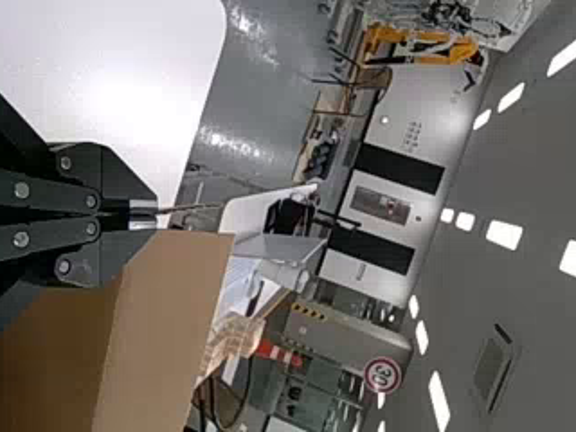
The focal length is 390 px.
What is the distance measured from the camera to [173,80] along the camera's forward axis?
17.73 inches

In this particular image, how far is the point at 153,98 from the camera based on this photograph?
0.430 meters

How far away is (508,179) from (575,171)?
2135 mm

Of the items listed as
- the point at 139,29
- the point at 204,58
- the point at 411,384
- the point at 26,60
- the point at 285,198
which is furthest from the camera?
the point at 411,384

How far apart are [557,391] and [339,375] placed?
7368 mm

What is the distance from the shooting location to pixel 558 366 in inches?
109.29

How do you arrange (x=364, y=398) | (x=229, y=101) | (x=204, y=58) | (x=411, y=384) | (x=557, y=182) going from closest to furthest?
(x=204, y=58) → (x=229, y=101) → (x=557, y=182) → (x=411, y=384) → (x=364, y=398)

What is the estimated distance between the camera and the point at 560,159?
4.045m

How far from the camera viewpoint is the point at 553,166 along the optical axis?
165.24 inches

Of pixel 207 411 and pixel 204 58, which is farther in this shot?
pixel 207 411

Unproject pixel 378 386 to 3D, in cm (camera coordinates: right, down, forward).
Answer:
(114.4, 213.5, 480.6)

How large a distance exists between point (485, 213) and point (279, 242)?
600.4 cm

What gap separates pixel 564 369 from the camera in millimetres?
2694

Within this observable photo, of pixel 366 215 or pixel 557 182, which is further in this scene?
pixel 366 215

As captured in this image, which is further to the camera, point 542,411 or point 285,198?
point 542,411

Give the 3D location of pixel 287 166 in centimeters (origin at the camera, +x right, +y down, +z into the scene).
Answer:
(-0.2, -54.4, 428.2)

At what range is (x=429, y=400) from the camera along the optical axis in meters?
5.582

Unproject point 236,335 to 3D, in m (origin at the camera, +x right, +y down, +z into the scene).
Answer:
(-0.163, 0.386, 1.268)

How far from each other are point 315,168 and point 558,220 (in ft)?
9.722

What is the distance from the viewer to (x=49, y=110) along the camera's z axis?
317 millimetres

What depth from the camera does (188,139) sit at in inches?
20.50

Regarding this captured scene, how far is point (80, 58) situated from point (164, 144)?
16.1 cm

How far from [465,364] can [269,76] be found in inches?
161.11
